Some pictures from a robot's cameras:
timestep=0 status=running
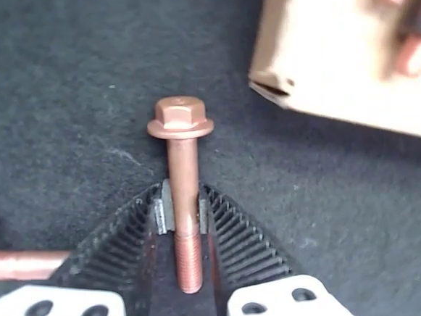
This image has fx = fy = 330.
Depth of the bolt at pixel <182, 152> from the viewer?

4.6 in

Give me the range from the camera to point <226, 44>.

4.9 in

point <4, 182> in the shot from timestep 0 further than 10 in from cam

no

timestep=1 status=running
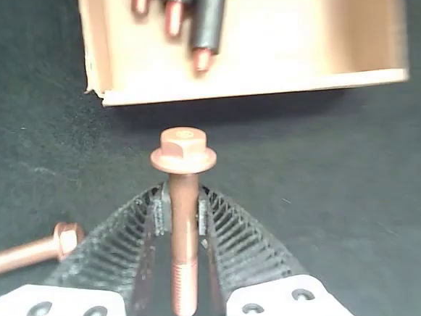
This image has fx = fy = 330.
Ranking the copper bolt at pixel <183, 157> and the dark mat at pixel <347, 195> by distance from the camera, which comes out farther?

the dark mat

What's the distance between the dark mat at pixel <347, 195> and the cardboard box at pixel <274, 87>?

3.9 in

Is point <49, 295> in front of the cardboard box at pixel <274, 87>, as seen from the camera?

yes

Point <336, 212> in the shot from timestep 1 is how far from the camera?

7.9 in

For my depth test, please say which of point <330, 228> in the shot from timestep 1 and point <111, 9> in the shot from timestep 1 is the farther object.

point <330, 228> in the shot from timestep 1

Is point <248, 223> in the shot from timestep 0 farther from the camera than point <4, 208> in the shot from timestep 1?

no

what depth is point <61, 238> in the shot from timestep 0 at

6.2 in

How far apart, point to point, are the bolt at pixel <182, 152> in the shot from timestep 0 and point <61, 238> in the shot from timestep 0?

3.3 in

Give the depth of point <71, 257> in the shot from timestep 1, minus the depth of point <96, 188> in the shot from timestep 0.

-2.3 in

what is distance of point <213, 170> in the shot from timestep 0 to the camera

5.8 in

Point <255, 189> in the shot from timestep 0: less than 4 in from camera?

no

